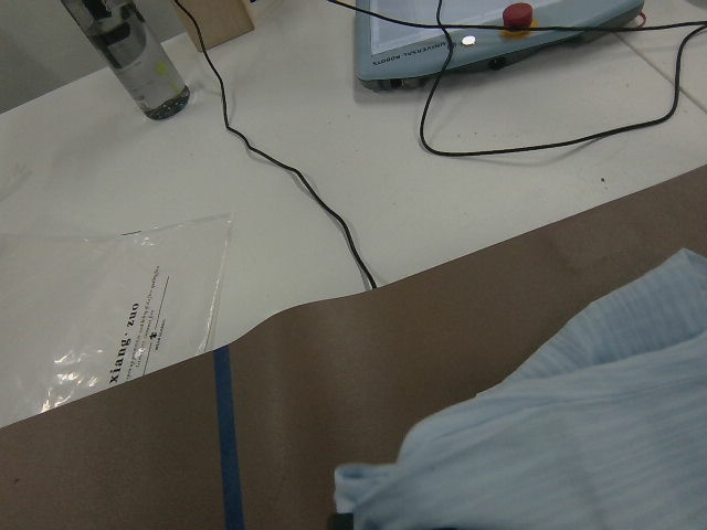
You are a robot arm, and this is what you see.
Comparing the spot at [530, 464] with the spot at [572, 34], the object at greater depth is the spot at [572, 34].
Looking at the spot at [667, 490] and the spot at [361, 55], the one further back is the spot at [361, 55].
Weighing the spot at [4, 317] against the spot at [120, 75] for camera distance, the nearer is the spot at [4, 317].
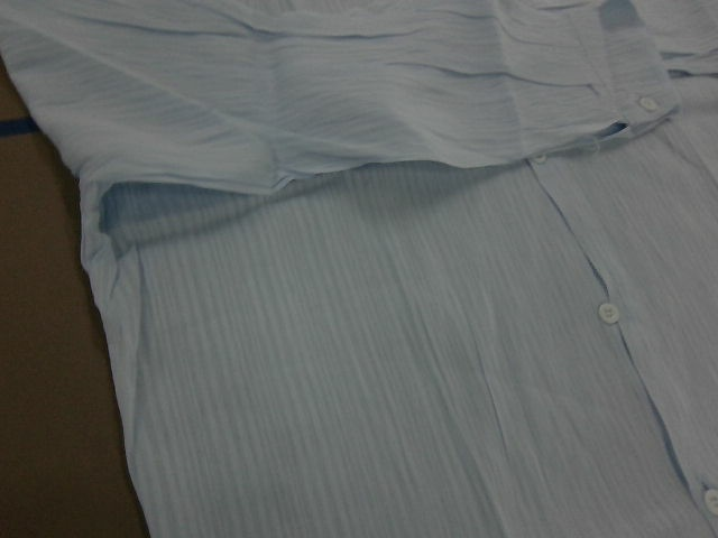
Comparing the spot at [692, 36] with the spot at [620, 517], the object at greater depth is the spot at [692, 36].
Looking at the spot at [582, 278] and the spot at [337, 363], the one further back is the spot at [582, 278].
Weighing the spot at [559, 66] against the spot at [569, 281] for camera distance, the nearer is the spot at [569, 281].
